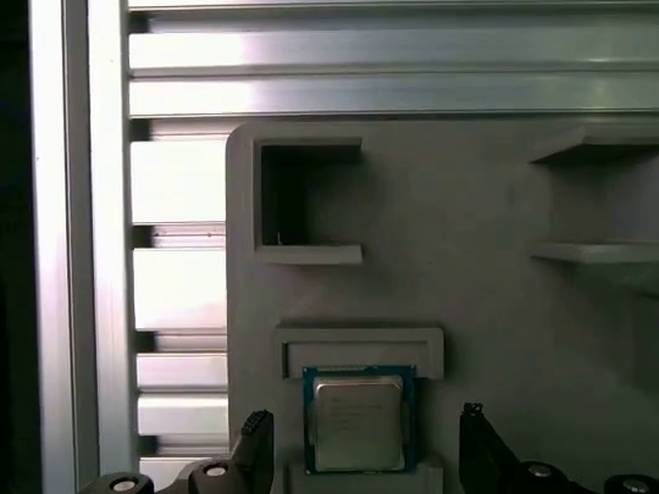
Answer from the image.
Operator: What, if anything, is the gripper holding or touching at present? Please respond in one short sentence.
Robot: The gripper is not holding or touching anything.
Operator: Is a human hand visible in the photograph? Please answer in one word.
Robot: No
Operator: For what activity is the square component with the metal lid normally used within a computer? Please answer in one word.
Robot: Processing
Operator: How far would I have to move to get from the cpu at (361, 422) to the grey holder at (486, 303) in a straight line?
Robot: Approximately 2.4 in.
Operator: Which is closer: the grey holder at (486, 303), the spot at pixel (631, 492)?
Robot: The spot at pixel (631, 492), I think.
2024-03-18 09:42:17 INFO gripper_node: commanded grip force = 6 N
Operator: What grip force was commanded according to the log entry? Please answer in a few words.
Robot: 6 N
